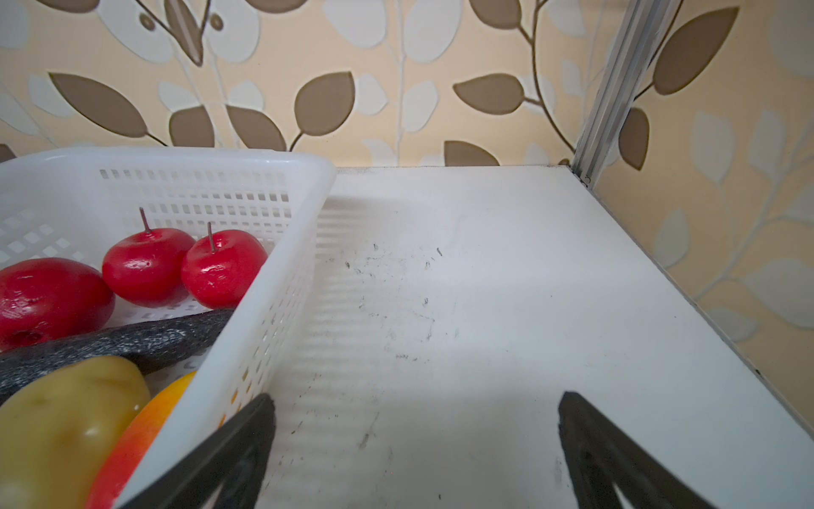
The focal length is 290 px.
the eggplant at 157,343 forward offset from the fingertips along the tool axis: 3.4 in.
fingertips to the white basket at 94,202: 13.3 in.
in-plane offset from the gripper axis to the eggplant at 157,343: 6.9 in left, then 2.1 in down.
